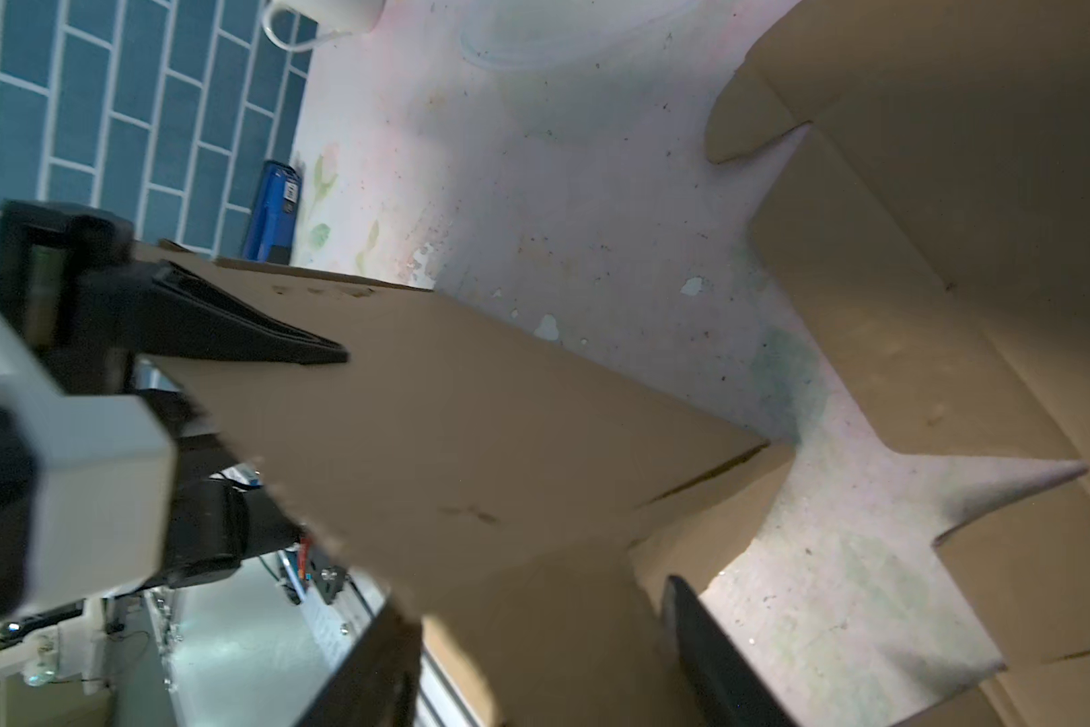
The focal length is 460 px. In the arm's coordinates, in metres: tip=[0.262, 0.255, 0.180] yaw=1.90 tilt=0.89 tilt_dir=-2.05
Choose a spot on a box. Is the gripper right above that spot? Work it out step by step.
Box: at (960, 226)
Where the gripper would land: (753, 487)
Error right in the image ≈ 0.084 m
Error up in the image ≈ 0.102 m
Image right, in the arm's axes = (cos(yaw), sin(yaw)) = (cos(1.90), sin(1.90)) = (-0.323, 0.946)
Image up, in the arm's axes = (-sin(yaw), cos(yaw)) = (-0.946, -0.323)
Move = error right · image right + error up · image up = 0.084 · (-0.323, 0.946) + 0.102 · (-0.946, -0.323) = (-0.124, 0.047) m
New position = tip + move = (0.262, 0.255) + (-0.124, 0.047) = (0.138, 0.302) m
Distance to move = √((-0.124)² + 0.047²) = 0.133 m
Lined up (within 0.02 m)? 0.133 ≥ 0.02, so no
